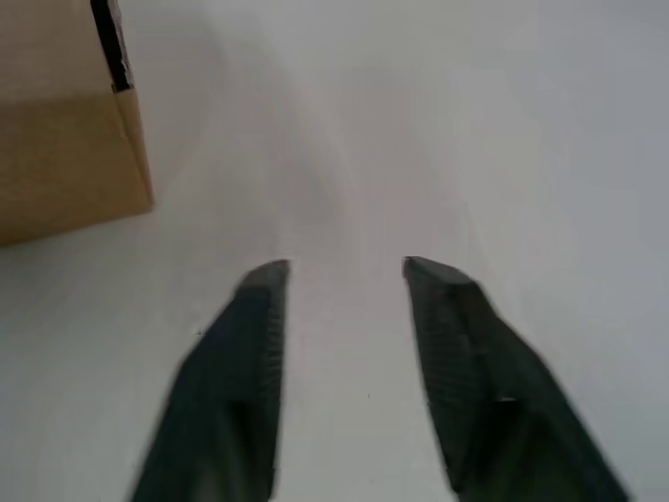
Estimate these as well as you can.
### need distance the surface at column 348, row 251 to the surface at column 138, row 211
Round it.
0.09 metres

### Between the surface at column 248, row 437 and the surface at column 348, row 251, what's closest to the camera?
the surface at column 248, row 437

### Checking: how far is the surface at column 346, row 210 from my camera right now? Round it.
0.18 metres

### Seen from the camera, which is farther off, the surface at column 440, row 181 or the surface at column 138, row 211?
the surface at column 440, row 181

